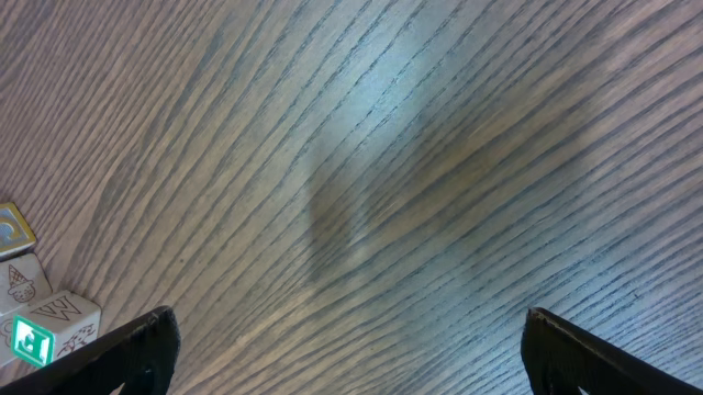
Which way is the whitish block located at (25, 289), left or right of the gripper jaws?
Left
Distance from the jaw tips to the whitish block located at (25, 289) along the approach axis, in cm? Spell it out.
Eleven centimetres
